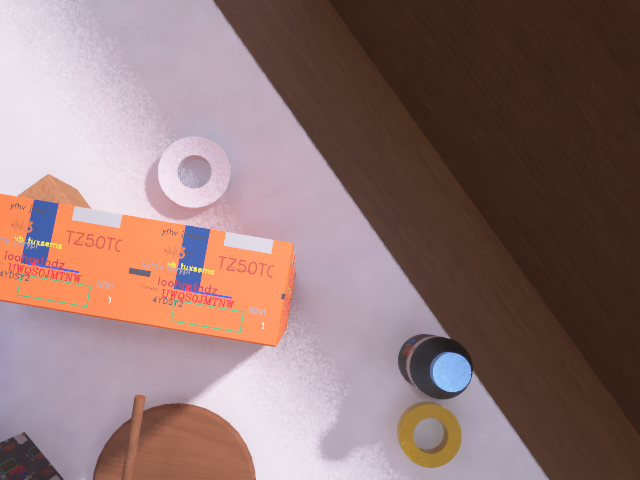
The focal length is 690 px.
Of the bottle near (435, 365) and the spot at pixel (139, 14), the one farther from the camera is the spot at pixel (139, 14).
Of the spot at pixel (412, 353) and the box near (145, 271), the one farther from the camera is the spot at pixel (412, 353).
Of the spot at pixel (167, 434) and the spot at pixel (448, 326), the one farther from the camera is the spot at pixel (448, 326).
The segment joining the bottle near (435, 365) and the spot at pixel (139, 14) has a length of 44 centimetres.
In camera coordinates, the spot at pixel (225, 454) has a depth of 62 centimetres.
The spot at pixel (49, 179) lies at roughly 58 centimetres from the camera.
